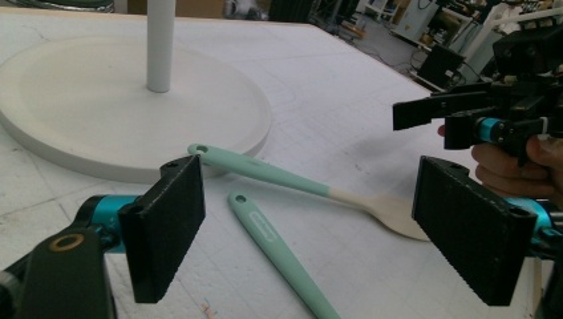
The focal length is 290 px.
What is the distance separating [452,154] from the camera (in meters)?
0.369

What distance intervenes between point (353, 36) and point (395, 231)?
3.614 meters

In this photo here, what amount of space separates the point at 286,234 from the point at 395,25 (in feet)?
14.722

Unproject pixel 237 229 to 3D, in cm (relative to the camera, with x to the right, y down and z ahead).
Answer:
(-2.8, 4.4, 18.0)

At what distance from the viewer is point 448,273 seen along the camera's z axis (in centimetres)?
20.7

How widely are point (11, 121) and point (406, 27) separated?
449.2 centimetres

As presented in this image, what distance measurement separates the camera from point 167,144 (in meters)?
0.203

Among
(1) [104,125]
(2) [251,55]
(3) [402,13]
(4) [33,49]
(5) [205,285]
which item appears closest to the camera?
(5) [205,285]

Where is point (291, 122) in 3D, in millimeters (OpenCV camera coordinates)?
(10, -38, 300)

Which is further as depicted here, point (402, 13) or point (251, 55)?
point (402, 13)

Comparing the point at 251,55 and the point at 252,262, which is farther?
the point at 251,55

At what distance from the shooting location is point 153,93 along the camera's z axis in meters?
0.244

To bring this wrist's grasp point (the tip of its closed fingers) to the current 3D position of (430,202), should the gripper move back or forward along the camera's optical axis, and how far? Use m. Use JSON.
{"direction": "back", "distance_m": 0.022}

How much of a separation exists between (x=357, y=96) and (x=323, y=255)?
0.962ft

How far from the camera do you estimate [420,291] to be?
18.7 centimetres

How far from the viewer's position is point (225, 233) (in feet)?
0.574

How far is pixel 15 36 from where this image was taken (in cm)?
26.3

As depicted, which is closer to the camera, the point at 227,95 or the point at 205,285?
the point at 205,285

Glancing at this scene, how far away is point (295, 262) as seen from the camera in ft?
0.547

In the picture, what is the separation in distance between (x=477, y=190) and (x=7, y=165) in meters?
0.226

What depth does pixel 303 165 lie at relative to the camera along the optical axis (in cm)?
25.1

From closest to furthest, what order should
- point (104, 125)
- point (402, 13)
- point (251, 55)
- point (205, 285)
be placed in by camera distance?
1. point (205, 285)
2. point (104, 125)
3. point (251, 55)
4. point (402, 13)

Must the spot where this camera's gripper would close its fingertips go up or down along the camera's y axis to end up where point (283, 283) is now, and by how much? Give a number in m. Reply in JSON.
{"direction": "down", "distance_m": 0.063}

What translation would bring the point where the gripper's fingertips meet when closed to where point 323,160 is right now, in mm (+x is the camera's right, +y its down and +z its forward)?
(29, -6, 153)

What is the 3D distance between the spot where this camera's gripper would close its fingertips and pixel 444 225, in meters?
0.049

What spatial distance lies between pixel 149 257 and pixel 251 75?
0.325 m

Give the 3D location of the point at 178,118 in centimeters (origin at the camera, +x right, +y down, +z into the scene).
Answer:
(-8.2, -3.2, 22.8)
